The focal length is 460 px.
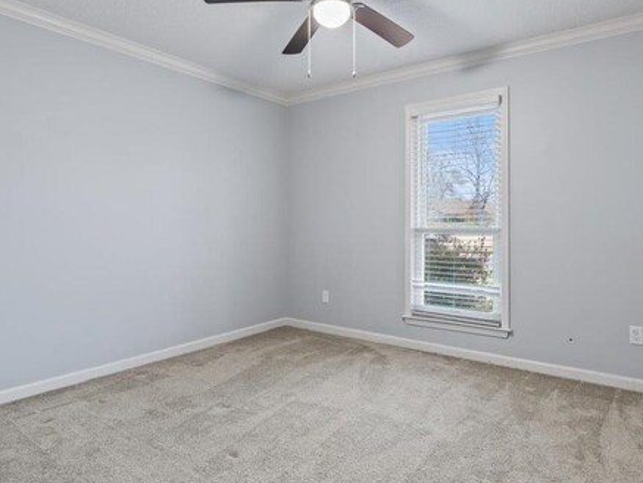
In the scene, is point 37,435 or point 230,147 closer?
point 37,435

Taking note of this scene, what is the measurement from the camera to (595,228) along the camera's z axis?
312cm

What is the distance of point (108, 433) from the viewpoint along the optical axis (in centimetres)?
259

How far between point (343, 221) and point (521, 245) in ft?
5.67

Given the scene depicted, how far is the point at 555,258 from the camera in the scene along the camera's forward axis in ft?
10.8

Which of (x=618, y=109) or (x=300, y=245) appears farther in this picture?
(x=300, y=245)

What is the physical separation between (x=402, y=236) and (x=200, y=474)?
2569mm

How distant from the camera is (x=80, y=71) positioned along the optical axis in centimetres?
329

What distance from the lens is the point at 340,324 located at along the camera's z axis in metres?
4.60

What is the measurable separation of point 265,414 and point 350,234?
2107 mm

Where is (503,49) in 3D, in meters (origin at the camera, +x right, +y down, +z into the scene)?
(1.43, -1.51, 3.41)

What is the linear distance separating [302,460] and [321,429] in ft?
1.08

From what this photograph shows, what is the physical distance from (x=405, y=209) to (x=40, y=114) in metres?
2.86

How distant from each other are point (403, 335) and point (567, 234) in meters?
1.64

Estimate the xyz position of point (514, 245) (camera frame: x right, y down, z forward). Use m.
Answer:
(1.51, 0.03, 3.48)

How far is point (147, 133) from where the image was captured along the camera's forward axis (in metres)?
3.73

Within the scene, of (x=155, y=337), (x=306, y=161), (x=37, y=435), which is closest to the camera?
(x=37, y=435)

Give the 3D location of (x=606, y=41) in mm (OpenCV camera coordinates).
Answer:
(1999, -1395, 2996)

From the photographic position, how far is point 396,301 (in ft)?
13.7

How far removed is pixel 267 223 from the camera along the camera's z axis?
15.7ft

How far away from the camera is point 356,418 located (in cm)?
271

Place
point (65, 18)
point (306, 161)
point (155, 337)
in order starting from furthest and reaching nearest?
point (306, 161), point (155, 337), point (65, 18)

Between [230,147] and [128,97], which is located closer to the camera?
[128,97]
